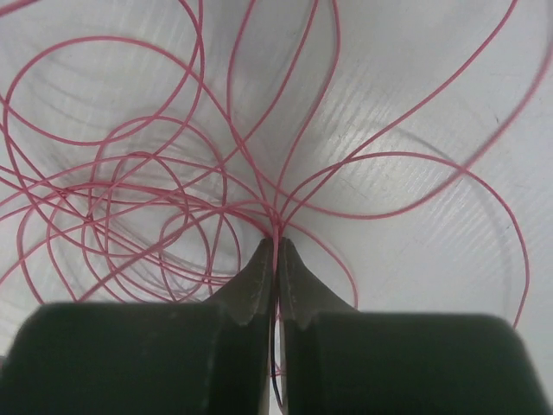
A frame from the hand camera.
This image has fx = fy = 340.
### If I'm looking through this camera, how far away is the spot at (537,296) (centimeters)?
16.2cm.

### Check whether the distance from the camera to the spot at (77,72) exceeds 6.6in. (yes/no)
No.

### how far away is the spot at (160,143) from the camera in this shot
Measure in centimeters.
13.5cm.

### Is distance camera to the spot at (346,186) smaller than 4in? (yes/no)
No.

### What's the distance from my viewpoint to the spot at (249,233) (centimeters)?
14.9cm.

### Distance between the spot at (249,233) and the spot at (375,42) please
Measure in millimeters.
90mm.

